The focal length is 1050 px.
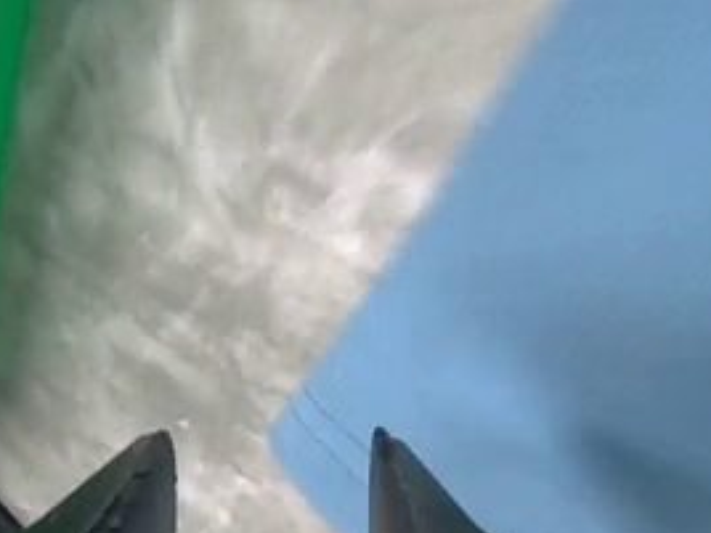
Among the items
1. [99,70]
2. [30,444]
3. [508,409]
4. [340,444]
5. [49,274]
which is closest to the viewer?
[508,409]

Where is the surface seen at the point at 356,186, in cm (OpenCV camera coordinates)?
(0.0, -1.4, 19.5)

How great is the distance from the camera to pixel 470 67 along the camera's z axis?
0.174 m

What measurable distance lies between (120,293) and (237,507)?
0.191 ft

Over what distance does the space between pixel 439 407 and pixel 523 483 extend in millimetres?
21

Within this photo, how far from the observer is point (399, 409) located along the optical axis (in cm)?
20.0

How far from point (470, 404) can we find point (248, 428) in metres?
0.061

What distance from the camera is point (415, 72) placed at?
181 millimetres

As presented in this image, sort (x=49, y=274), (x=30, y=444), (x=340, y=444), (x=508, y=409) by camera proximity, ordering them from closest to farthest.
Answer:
(x=508, y=409) < (x=340, y=444) < (x=49, y=274) < (x=30, y=444)

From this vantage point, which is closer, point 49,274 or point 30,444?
point 49,274

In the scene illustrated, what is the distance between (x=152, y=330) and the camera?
24.3 centimetres

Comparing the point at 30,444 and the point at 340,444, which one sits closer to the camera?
the point at 340,444

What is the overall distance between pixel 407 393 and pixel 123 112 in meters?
0.091

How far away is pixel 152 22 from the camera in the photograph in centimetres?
21.9

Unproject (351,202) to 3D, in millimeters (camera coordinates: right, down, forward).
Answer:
(-1, -12, 197)

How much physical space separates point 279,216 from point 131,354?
66 mm

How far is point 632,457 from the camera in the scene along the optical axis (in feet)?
0.563

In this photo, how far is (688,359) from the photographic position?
16.2 centimetres

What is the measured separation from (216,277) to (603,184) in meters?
0.093

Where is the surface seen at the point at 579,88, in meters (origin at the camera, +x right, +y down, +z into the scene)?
(0.034, -0.027, 0.164)

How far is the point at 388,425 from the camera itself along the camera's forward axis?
0.203 metres

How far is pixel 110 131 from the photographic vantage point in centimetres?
23.6
